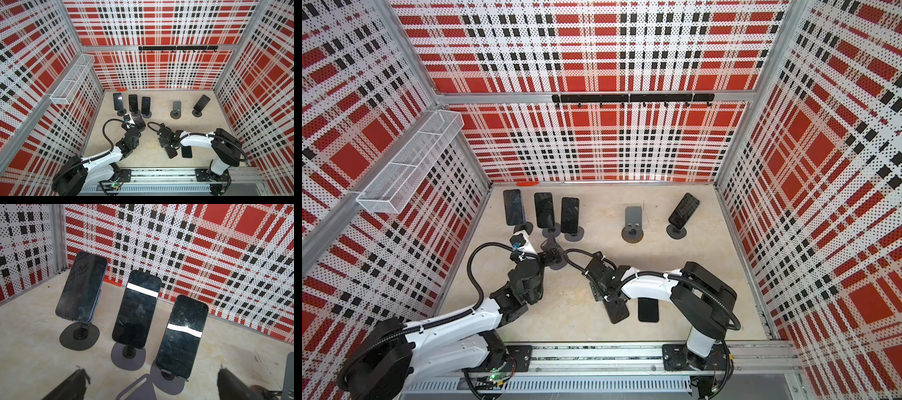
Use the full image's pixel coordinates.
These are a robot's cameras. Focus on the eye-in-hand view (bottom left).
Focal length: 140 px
how far do the fingers have to go forward to get to the empty grey phone stand @ column 136, row 398
Tell me briefly. -> About 4.2 centimeters, forward only.
Do you need to move left to be aligned with the empty grey phone stand @ column 136, row 398? -> yes
Which way in the onboard image, up or down, gets the tool pointing at the empty grey phone stand @ column 136, row 398? Tell me briefly. -> Down, toward the empty grey phone stand @ column 136, row 398.
